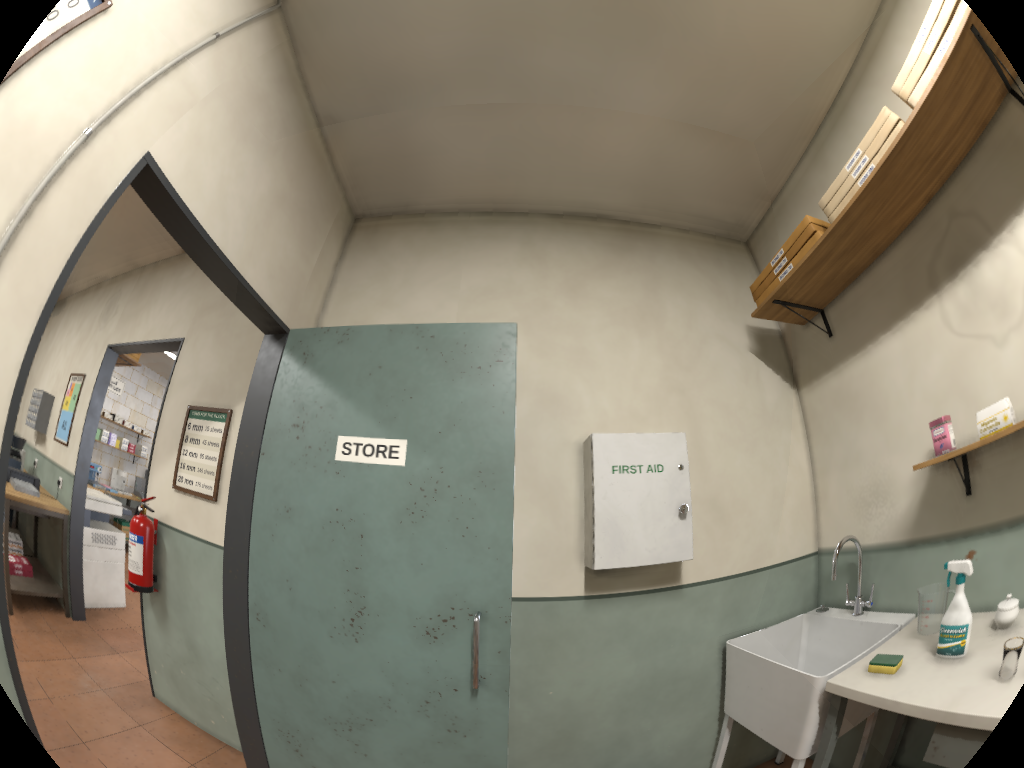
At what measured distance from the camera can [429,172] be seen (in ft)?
5.02

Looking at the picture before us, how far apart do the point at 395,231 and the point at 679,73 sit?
1585mm

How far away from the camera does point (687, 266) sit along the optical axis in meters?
1.68

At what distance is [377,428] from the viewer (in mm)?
1055

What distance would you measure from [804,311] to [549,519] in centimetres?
147.4

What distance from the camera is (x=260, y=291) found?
1050mm

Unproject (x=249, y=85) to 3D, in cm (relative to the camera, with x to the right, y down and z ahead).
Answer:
(-89.7, -102.0, 67.2)

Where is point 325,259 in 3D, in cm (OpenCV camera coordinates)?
(-91.3, -60.9, 151.4)

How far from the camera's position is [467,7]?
76.5 cm

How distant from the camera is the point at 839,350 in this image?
1.12m

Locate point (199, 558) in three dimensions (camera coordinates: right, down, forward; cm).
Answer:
(-143.5, 80.1, 105.4)

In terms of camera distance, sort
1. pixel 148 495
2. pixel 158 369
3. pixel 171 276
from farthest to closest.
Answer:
pixel 158 369 → pixel 171 276 → pixel 148 495

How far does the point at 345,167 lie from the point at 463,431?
1.47 m

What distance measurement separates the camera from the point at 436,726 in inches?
27.28

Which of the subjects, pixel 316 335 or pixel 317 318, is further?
pixel 317 318

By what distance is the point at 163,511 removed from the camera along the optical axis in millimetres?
1111

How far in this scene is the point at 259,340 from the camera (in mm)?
1474

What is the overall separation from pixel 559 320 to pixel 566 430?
0.49m

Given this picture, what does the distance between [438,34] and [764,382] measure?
2.07 m

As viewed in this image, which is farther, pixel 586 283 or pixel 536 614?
pixel 586 283

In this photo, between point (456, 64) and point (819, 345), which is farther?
point (819, 345)

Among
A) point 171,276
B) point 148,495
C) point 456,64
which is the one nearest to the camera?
point 456,64

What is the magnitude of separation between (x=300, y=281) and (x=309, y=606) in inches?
49.83
